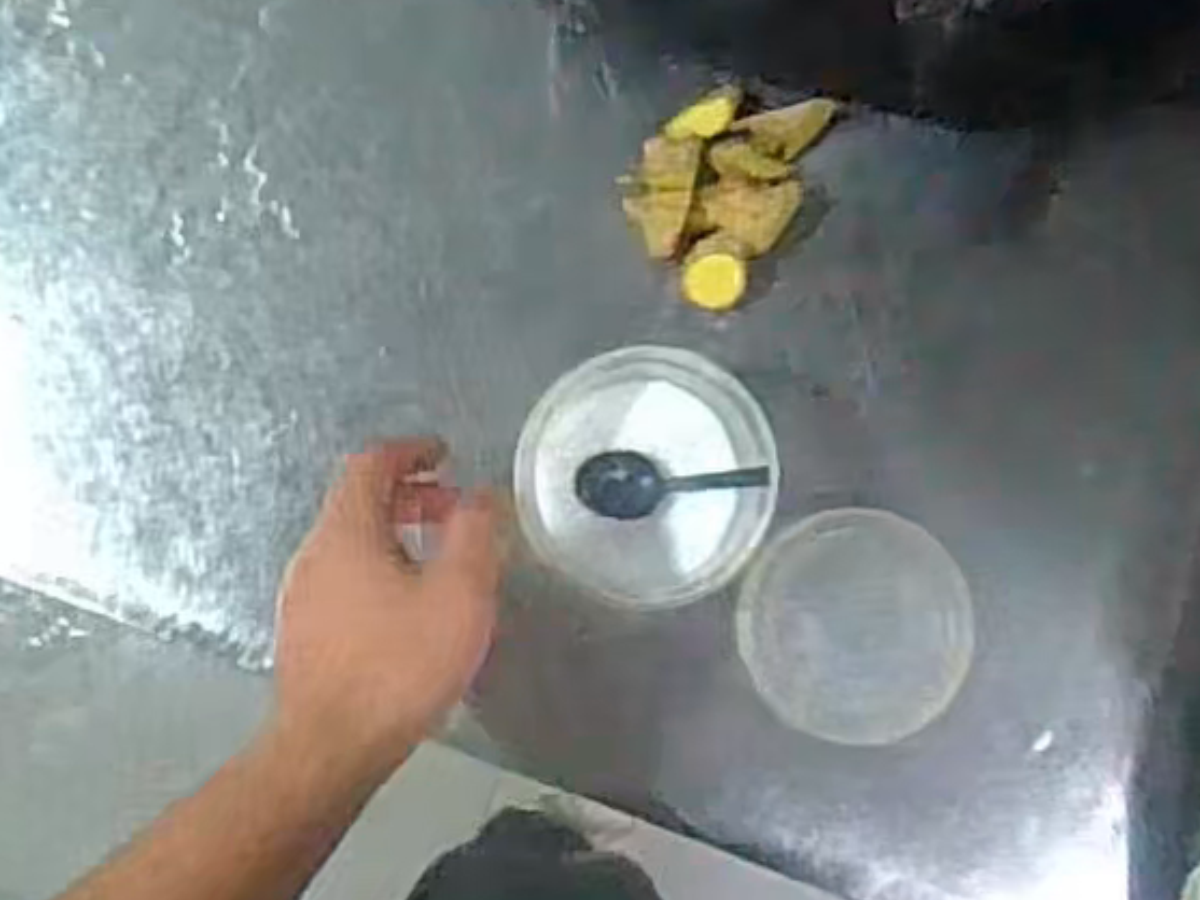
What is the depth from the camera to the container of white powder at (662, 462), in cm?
62.3
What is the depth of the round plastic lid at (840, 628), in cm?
65.5
